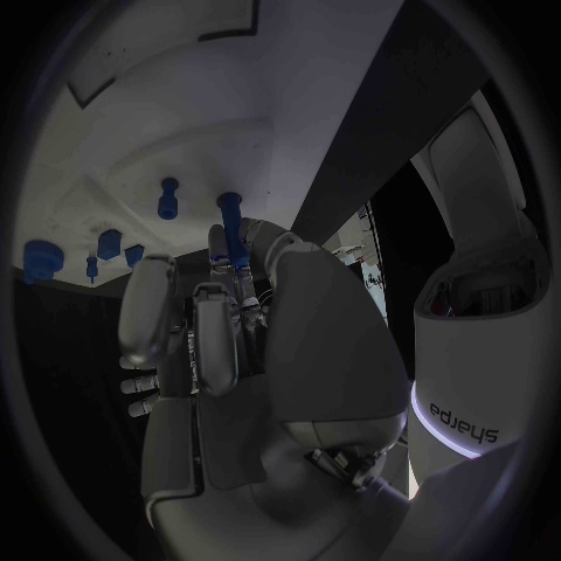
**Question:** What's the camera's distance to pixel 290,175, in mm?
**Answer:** ~128 mm

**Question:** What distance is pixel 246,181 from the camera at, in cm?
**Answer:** ~11.5 cm

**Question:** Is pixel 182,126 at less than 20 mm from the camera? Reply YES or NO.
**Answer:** NO

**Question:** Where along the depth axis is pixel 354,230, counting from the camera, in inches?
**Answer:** ~66.6 in

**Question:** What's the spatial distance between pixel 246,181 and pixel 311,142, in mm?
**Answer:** ~56 mm

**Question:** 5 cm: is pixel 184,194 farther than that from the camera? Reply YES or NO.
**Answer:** YES

